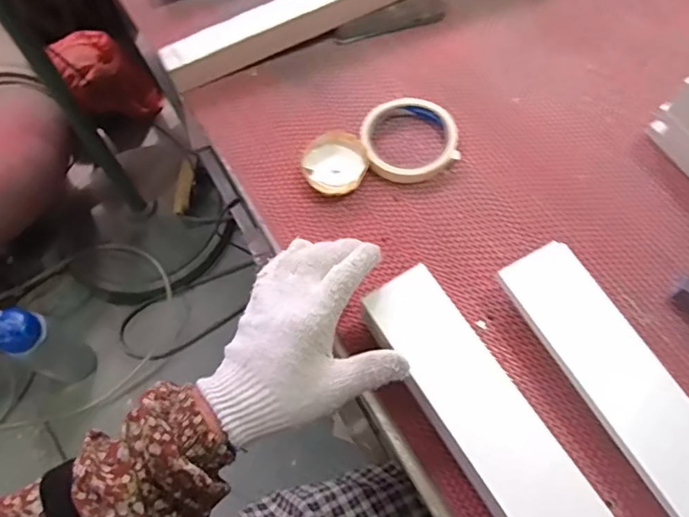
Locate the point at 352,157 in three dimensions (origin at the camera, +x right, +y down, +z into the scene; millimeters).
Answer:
(8, -99, 521)

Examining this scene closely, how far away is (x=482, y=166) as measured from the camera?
20.69 inches

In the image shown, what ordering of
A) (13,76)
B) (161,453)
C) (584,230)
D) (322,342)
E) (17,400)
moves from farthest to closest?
(17,400), (13,76), (584,230), (322,342), (161,453)

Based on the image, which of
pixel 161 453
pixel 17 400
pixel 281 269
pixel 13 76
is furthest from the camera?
pixel 17 400

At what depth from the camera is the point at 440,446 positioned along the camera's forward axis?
16.47 inches

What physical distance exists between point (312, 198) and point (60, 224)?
105.1 cm

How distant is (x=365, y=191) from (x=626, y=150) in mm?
258

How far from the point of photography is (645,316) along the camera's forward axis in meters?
0.457

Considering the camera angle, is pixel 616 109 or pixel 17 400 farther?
pixel 17 400

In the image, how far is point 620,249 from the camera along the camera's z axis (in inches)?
19.14

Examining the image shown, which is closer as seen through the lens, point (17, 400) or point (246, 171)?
point (246, 171)

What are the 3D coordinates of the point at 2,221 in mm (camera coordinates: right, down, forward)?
(-652, -70, 1019)

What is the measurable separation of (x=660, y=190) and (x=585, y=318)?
0.560 feet

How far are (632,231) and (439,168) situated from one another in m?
0.185

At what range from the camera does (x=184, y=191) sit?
1240mm

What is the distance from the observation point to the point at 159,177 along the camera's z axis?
135.1cm

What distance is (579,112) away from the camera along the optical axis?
0.542m

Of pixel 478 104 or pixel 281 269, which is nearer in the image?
pixel 281 269

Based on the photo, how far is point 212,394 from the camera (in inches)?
14.44

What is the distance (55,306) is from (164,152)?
0.449 m

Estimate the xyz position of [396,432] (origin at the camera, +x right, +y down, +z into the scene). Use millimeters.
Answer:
(41, 138, 428)

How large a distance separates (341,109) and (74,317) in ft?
3.042

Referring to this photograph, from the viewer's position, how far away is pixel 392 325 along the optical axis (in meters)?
0.415
